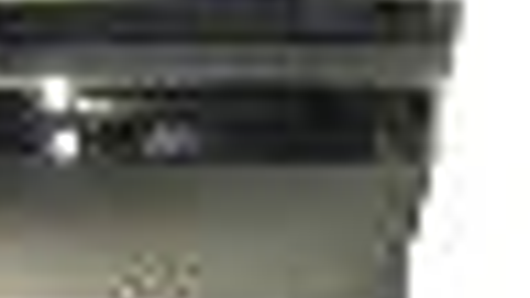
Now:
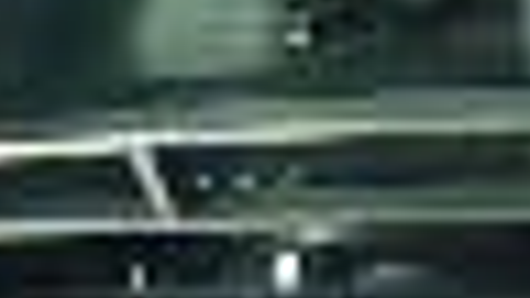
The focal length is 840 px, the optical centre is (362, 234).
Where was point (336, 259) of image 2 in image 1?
[117, 124]
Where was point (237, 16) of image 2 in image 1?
out of view
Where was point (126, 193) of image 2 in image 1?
out of view
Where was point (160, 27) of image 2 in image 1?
out of view
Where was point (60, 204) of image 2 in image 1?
out of view
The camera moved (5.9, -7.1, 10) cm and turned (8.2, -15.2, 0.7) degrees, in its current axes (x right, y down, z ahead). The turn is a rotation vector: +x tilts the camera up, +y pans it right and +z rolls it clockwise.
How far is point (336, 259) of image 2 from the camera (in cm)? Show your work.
In image 1: (117, 124)
Lens distortion: too large to triangulate
Depth ≈ 449.2 cm
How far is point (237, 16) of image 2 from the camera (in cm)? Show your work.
In image 1: out of view, so can't triangulate
Depth ≈ 471.1 cm
